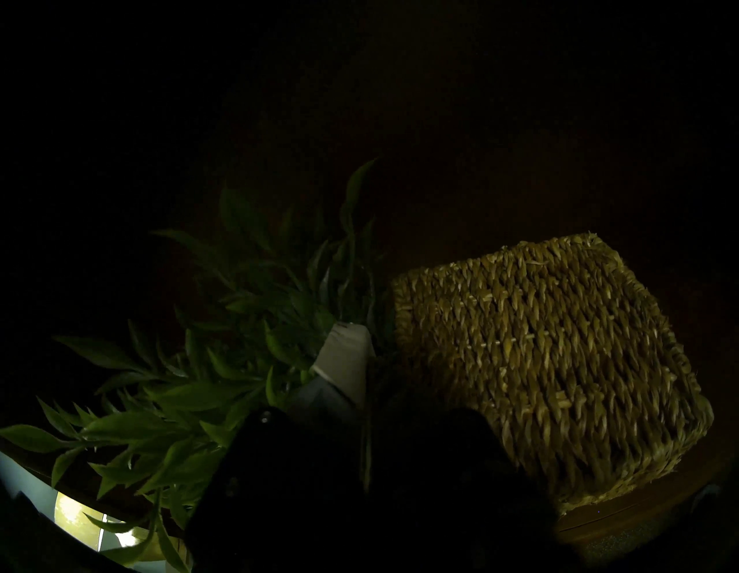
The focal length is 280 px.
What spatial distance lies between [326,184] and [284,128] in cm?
6.5

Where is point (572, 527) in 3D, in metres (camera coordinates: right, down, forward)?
(0.176, 0.206, 0.178)

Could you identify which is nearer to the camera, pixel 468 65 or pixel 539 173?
pixel 468 65

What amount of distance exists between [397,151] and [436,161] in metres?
0.039

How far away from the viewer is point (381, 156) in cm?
26.2

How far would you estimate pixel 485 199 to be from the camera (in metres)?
0.289

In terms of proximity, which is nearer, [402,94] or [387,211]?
[402,94]

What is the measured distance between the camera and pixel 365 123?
9.61 inches

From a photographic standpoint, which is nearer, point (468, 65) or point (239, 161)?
point (468, 65)

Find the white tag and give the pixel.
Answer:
(343, 360)

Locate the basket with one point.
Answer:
(540, 352)

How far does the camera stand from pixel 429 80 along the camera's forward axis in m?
0.221

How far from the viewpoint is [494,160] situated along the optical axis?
261mm

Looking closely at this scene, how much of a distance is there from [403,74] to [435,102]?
0.122ft

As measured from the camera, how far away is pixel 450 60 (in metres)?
0.210

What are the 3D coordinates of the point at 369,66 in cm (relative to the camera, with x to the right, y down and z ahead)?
(0.4, -18.3, 21.5)

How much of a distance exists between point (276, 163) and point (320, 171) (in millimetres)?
44

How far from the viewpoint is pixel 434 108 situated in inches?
9.24

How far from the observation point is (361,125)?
245 millimetres
